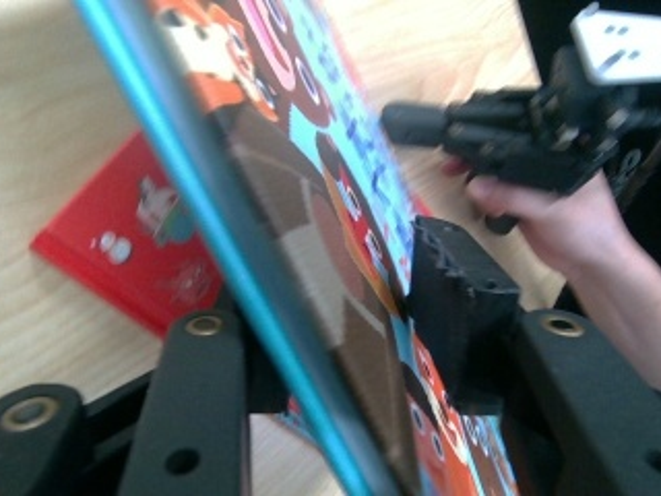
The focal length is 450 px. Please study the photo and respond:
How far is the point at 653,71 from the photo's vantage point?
23.1cm

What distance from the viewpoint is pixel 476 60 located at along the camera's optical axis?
408mm

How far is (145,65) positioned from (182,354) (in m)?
0.043

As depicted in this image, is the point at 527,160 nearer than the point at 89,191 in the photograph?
No

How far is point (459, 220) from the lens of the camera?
36.7 centimetres

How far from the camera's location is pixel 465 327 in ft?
0.267

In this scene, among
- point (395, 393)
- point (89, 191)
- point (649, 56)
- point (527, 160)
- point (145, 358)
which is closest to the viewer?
point (395, 393)

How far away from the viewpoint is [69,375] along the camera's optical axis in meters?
0.180

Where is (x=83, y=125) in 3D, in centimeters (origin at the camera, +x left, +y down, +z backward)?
(10.9, -5.4, -19.1)

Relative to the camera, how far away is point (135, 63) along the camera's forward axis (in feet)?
0.203

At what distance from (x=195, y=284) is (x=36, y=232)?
0.069m

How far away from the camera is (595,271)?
333 mm

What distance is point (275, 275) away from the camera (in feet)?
0.224

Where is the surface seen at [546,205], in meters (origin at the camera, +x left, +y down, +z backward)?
(-0.146, -0.029, -0.309)

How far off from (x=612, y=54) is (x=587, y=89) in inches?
0.75

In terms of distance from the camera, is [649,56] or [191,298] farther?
[649,56]

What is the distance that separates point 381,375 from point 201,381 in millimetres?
34
